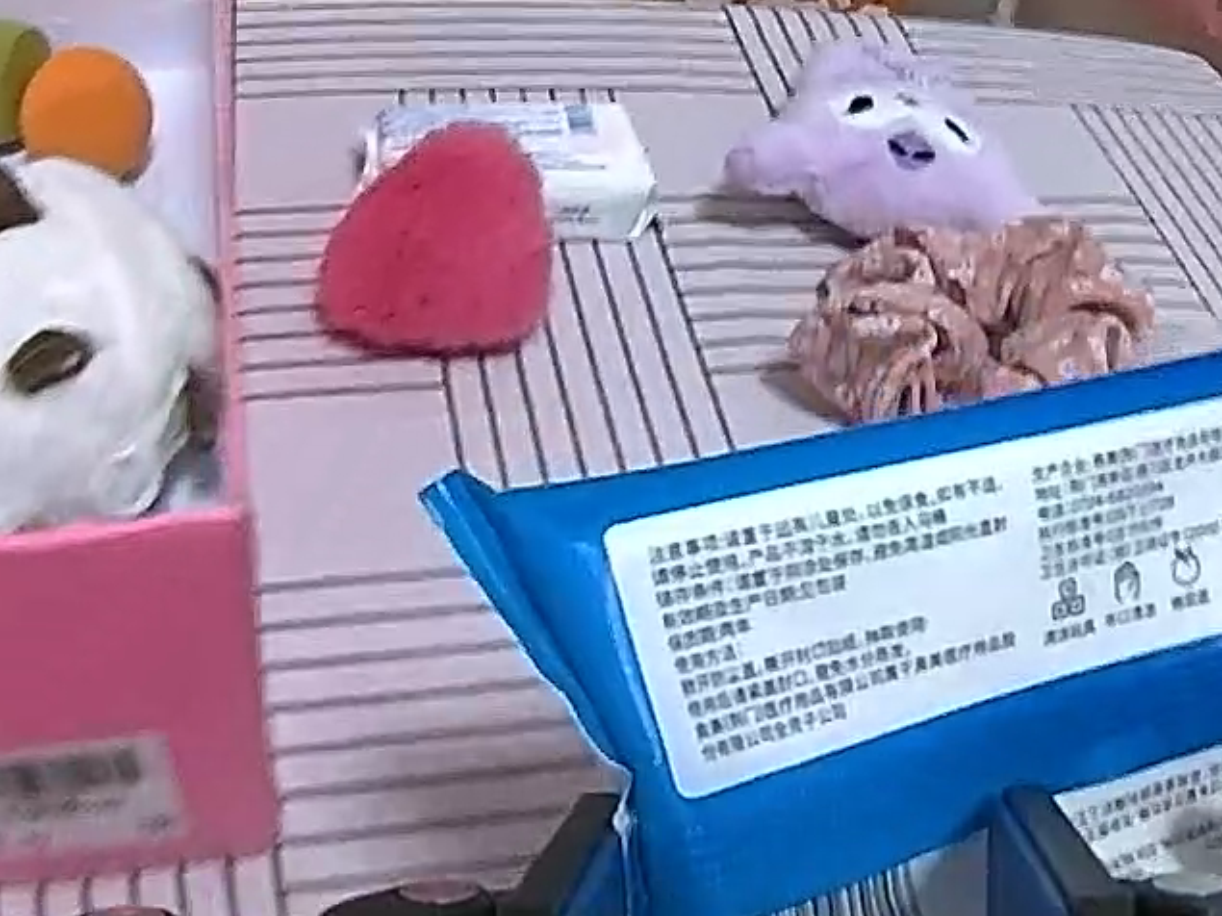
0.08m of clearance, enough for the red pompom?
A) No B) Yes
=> B
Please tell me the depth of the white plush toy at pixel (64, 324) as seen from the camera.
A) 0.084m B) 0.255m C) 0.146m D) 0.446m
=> B
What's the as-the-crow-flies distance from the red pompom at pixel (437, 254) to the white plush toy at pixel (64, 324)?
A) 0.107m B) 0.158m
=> A
